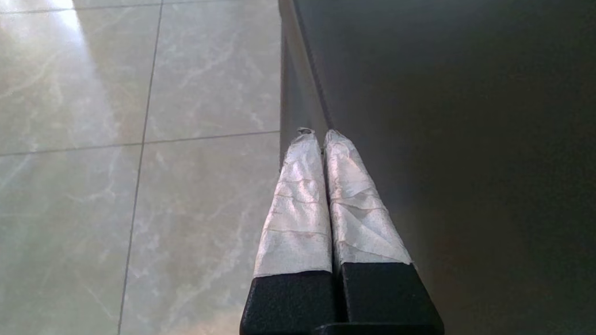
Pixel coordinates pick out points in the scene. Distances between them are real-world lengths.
What's the as-the-crow-flies distance from pixel 189,177 to pixel 561,168? Round it. Answer: 29 in
Please tell me whether pixel 130,156 or pixel 561,168 is farther from the camera. Answer: Pixel 130,156
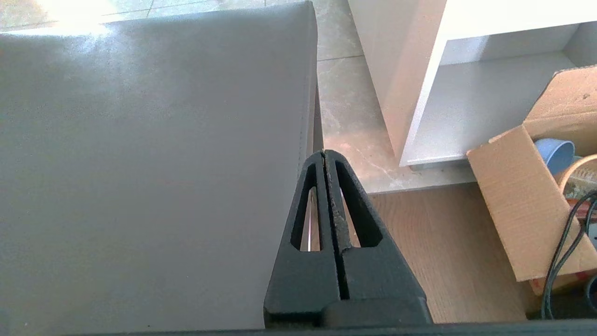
What's the as-the-crow-flies distance from pixel 525,307 to pixel 555,263? Round it. Answer: 8 in
Please tell me whether pixel 526,95 or pixel 424,17 is farther from the camera. Answer: Pixel 526,95
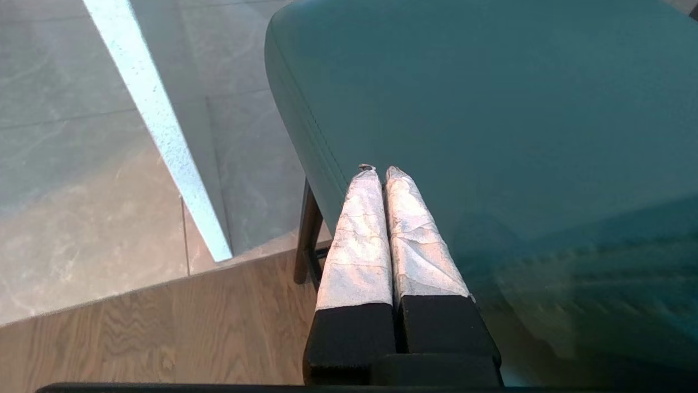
What's the as-the-crow-flies distance from pixel 85,274 to pixel 284,250? Round it. Answer: 17 in
Please tell me whether pixel 504,26 or pixel 12,44 is farther from the camera. Answer: Pixel 12,44
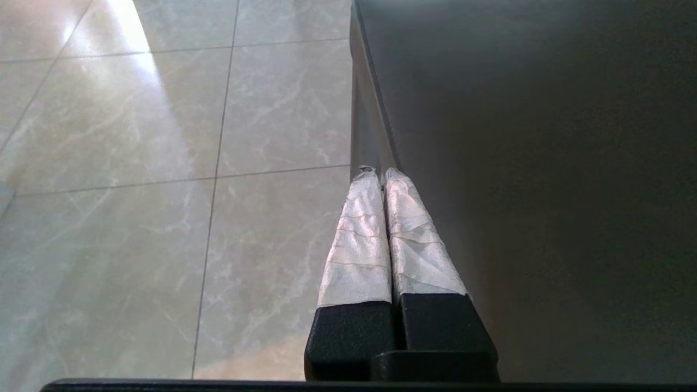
What's the as-the-crow-flies distance from pixel 140,26 to pixel 609,241? Round it. Answer: 64 in
Please tell me whether pixel 140,26 or pixel 508,249 is farther from the camera. Answer: Pixel 140,26
